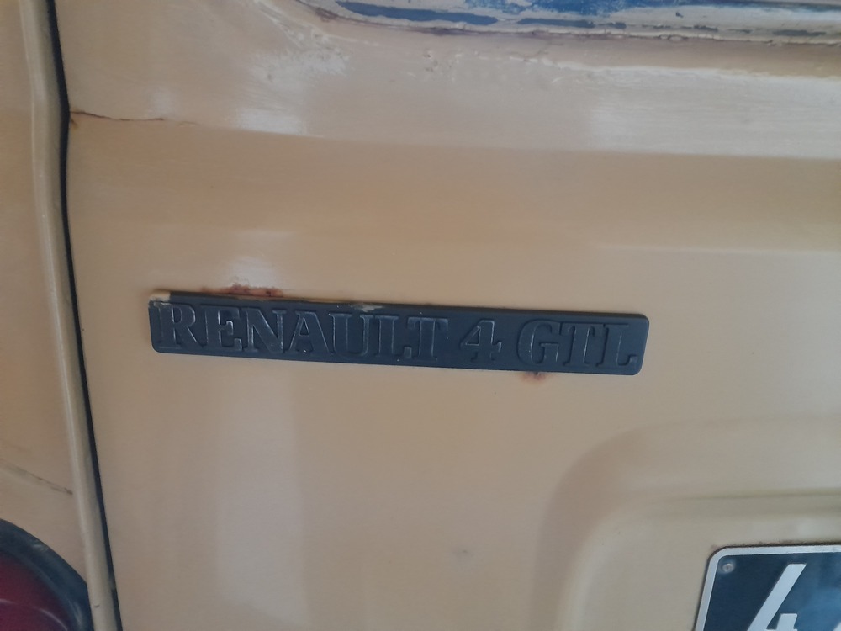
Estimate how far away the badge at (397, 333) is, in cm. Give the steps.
Opposite edges: (149, 321), (645, 345)
Physical size ≈ 21.3 cm
Apparent size = √((645 − 149)² + (345 − 321)²) = 497 px
Focal length ≈ 610 px
Depth = focal length × physical size ÷ apparent size = 610 × 21.3 ÷ 497 = 26.1 cm
